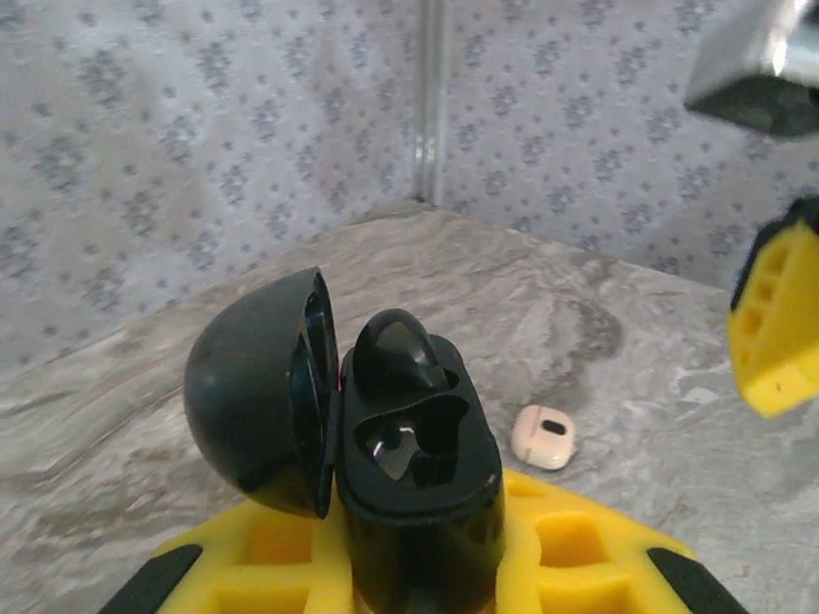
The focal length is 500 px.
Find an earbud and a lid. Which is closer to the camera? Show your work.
Earbud: at (393, 352), depth: about 7.6 cm
Lid: at (262, 363), depth: about 5.5 cm
Depths: 5.5 < 7.6
Answer: lid
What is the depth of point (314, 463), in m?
0.059
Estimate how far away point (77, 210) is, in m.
0.467
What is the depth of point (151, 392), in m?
0.435
